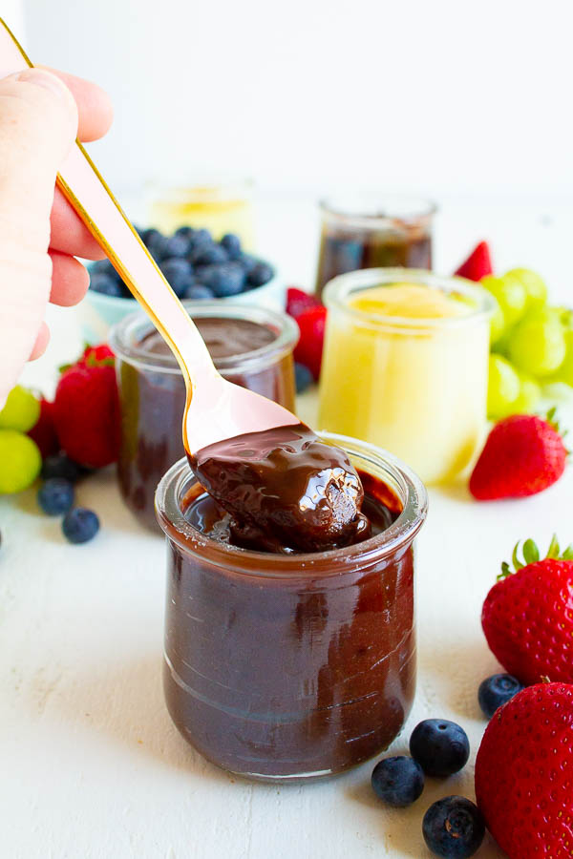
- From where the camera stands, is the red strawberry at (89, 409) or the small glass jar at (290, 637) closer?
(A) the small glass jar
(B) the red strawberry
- (A)
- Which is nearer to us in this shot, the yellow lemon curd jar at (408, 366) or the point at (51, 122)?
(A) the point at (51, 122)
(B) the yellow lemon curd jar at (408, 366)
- (A)
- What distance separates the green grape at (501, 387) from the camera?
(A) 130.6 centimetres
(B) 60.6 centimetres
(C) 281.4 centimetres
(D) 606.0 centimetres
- (B)
